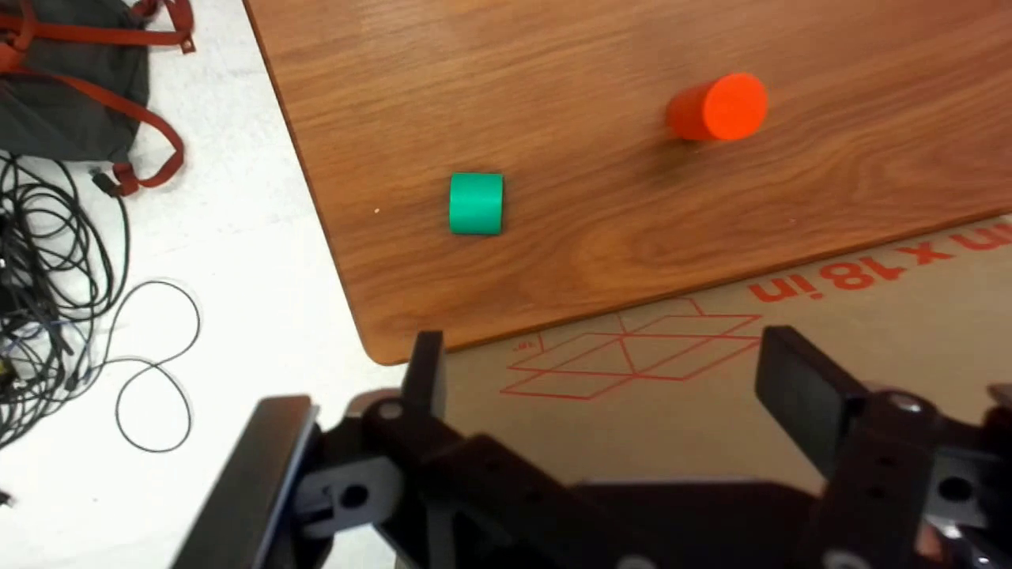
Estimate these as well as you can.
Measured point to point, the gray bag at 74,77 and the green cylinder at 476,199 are 0.95 m apart.
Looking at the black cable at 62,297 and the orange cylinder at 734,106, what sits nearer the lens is the orange cylinder.
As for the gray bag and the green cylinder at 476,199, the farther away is the gray bag.
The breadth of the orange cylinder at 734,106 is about 0.03 m.
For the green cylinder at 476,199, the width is 0.03 m.
